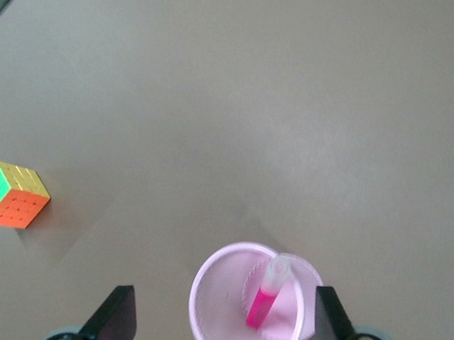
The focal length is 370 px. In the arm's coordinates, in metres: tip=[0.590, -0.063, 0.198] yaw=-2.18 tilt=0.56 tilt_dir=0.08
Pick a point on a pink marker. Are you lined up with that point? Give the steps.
Pink marker: at (278, 270)
Where the gripper would land: (318, 307)
Error right in the image: about -0.002 m
Error up in the image: about 0.025 m
Image right, in the arm's axes = (cos(yaw), sin(yaw)) = (cos(-2.18), sin(-2.18)) = (-0.572, -0.820)
Image up, in the arm's axes = (-sin(yaw), cos(yaw)) = (0.820, -0.572)
Move = error right * image right + error up * image up = -0.002 * (-0.572, -0.820) + 0.025 * (0.820, -0.572) = (0.022, -0.013) m
Target = tip + move = (0.590, -0.063) + (0.022, -0.013) = (0.612, -0.076) m
Distance to move = sqrt(0.022^2 + (-0.013)^2) = 0.026 m
Lined up (within 0.02 m)? 0.026 >= 0.02, so no
